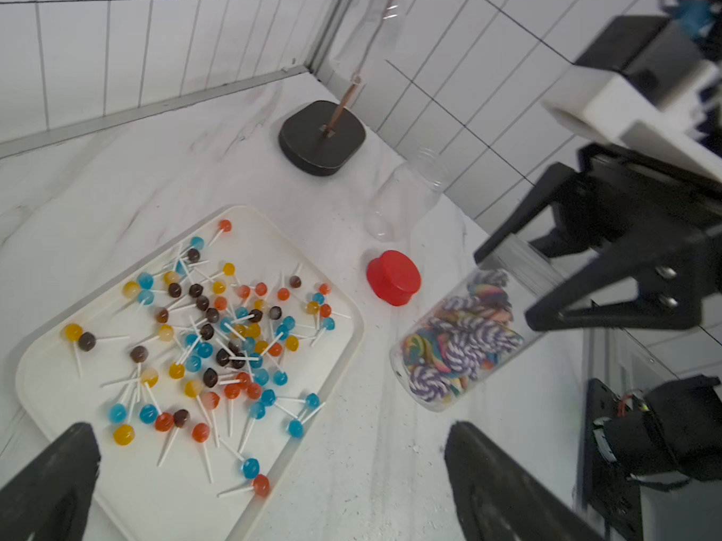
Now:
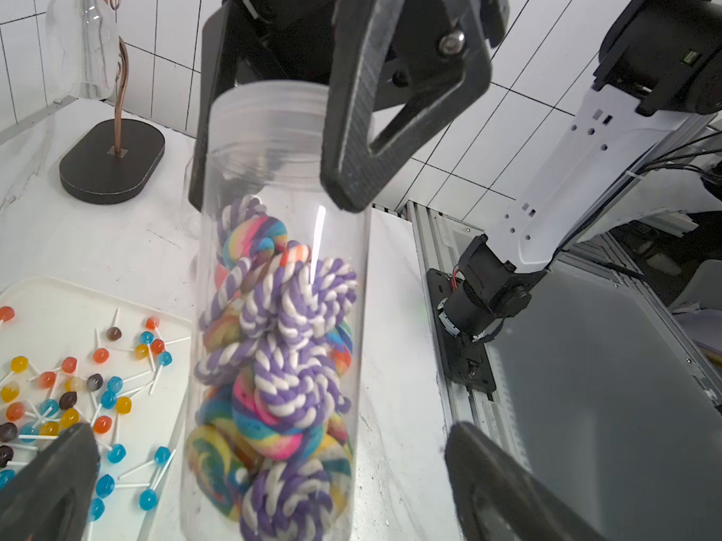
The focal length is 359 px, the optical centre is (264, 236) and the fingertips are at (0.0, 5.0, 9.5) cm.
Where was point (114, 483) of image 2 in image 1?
[275, 399]
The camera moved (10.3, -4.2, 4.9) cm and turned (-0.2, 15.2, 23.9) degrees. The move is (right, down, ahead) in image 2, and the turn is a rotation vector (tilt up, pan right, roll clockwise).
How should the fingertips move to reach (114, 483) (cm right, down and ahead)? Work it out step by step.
Same point in image 1: (275, 399)
Lens distortion: small
Corrected for the turn = (275, 399) rotated by (0.2, -15.2, -23.9) degrees = (247, 399)
Parallax in x = 247 − 114 = 133 px
Pixels from centre = 247 − 264 = -17 px
Depth = (focal length × move right − pixels from centre × move ahead) / parallax = (359 × 10.3 − (-17) × 4.9) / 133 = (3697.7 − (-83.3)) / 133 = 3781 / 133 = 28.4 cm
Right of the camera ≈ -11.9 cm
Down from the camera ≈ 18.4 cm
Offset = (right, down, depth) − fingertips = (-11.9, 18.4, 28.4) − (0.0, 5.0, 9.5) = (-11.9, 13.4, 18.9) cm
Would closing now pinch that exact spot? no
